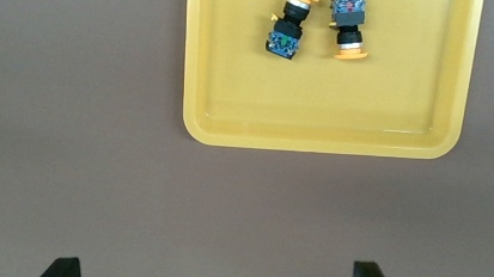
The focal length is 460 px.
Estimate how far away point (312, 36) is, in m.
0.555
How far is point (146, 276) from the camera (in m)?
0.623
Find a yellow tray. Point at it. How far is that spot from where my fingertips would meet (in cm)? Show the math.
Where the fingertips would meet: at (221, 271), depth ~ 16.4 cm
Yellow tray: at (238, 102), depth ~ 57.3 cm
Forward = object depth - fingertip depth = 57.3 - 16.4 = 40.9 cm
Right of the fingertips ~ -0.6 cm
Down from the fingertips ~ -6.1 cm
Distance = sqrt(forward**2 + right**2 + down**2) = sqrt(40.9**2 + (-0.6)**2 + (-6.1)**2) = 41.4 cm
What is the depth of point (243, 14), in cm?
55.0
